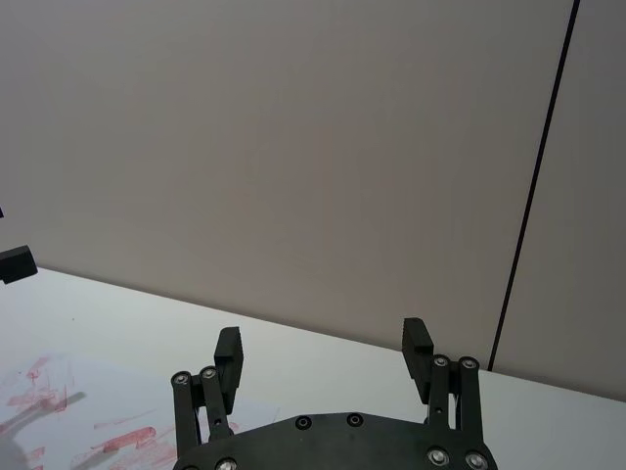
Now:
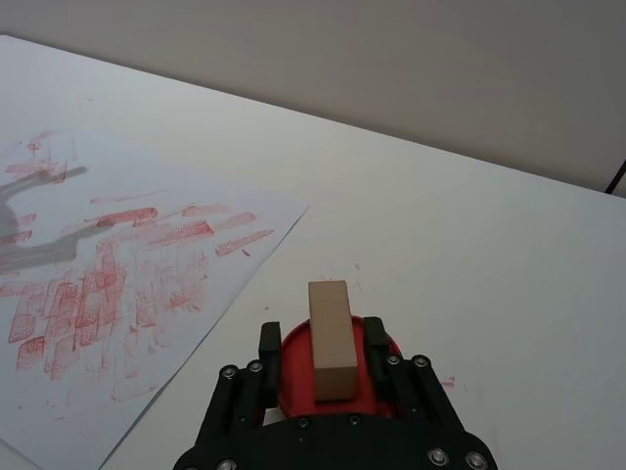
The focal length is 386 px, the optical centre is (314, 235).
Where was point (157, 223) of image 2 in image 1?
[157, 442]
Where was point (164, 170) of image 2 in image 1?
[155, 389]
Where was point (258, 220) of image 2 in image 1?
[240, 429]
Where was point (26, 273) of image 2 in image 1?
out of view
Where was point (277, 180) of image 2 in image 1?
[249, 389]
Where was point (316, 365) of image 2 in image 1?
out of view
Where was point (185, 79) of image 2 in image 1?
[159, 293]
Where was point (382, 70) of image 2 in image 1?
[320, 289]
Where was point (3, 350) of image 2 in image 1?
out of view
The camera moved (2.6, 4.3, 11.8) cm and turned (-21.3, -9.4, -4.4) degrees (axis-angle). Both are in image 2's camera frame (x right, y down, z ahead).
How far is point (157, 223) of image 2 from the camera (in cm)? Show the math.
In image 1: (157, 442)
Lens distortion: small
Corrected for the turn = (157, 442) rotated by (21.3, 9.4, 4.4) degrees = (232, 268)
Parallax in x = 232 − 157 = 75 px
Pixels from centre = 232 − 314 = -82 px
Depth = (focal length × move right − pixels from centre × move ahead) ÷ parallax = (386 × 2.6 − (-82) × 11.8) ÷ 75 = (1003.6 − (-967.6)) ÷ 75 = 1971.2 ÷ 75 = 26.3 cm
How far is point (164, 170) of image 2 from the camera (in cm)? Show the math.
In image 1: (155, 389)
Lens distortion: small
Corrected for the turn = (155, 389) rotated by (21.3, 9.4, 4.4) degrees = (228, 226)
Parallax in x = 228 − 164 = 64 px
Pixels from centre = 228 − 314 = -86 px
Depth = (focal length × move right − pixels from centre × move ahead) ÷ parallax = (386 × 2.6 − (-86) × 11.8) ÷ 64 = (1003.6 − (-1014.8)) ÷ 64 = 2018.4 ÷ 64 = 31.5 cm
